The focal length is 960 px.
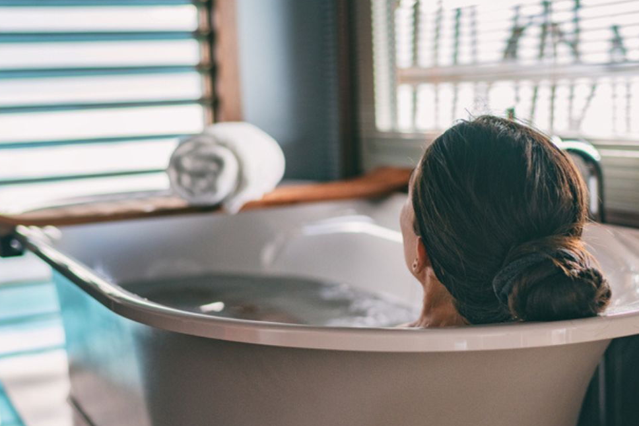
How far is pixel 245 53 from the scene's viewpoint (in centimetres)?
327

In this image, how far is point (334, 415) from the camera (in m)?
1.37

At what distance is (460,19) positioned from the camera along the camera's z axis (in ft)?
8.75

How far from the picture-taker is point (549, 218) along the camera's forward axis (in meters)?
1.28

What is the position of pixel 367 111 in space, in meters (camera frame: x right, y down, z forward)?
(0.16, -0.34, 3.25)

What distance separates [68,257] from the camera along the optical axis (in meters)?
1.91

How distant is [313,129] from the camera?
3.41 m

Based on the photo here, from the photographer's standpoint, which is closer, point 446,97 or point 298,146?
point 446,97

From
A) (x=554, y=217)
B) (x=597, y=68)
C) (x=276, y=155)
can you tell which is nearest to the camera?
(x=554, y=217)

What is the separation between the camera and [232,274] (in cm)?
282

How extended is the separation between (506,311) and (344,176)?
2037mm

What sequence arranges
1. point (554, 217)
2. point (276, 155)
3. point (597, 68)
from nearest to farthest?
point (554, 217), point (597, 68), point (276, 155)

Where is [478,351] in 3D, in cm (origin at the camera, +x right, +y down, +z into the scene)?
(22, 19, 129)

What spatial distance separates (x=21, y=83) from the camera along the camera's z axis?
3004 millimetres

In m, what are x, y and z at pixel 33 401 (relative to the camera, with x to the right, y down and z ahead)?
(-0.74, 0.49, 2.51)

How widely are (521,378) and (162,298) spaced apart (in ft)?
4.96

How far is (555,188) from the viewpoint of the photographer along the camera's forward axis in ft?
4.22

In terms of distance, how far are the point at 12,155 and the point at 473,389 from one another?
2092 millimetres

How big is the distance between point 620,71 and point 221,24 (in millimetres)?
1527

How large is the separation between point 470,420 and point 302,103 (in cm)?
214

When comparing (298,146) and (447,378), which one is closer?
(447,378)

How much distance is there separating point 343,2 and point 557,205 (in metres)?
2.10

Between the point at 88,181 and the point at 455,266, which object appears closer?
the point at 455,266
